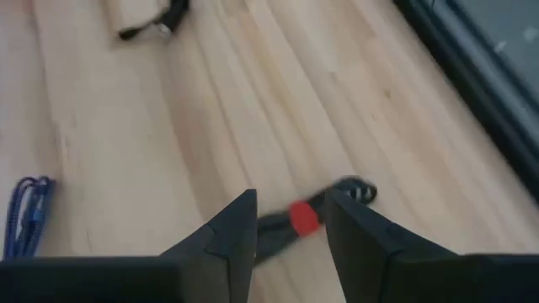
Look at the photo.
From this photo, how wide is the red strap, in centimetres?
approx. 2.0 cm
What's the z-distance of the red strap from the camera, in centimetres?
approx. 20.9 cm
